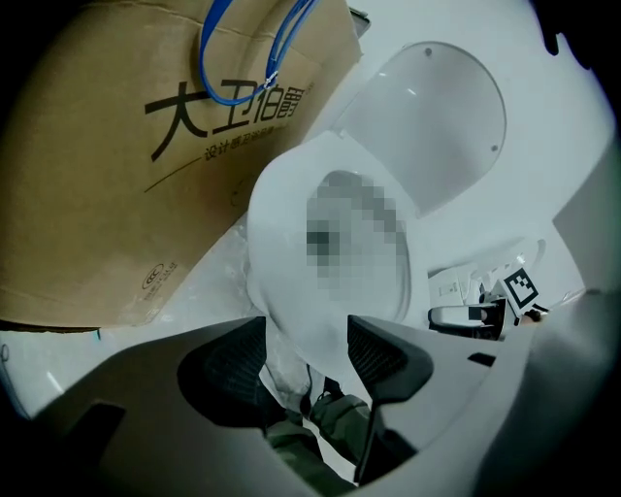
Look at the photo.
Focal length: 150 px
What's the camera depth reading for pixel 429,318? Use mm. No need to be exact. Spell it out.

One hundred sixty-five millimetres.

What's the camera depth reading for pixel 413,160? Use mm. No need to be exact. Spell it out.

Two hundred ninety-two millimetres.

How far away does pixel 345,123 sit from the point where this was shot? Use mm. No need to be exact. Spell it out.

Two hundred eighty-five millimetres.

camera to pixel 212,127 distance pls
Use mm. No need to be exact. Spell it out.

One hundred forty-one millimetres.

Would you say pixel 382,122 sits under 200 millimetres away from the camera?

No.

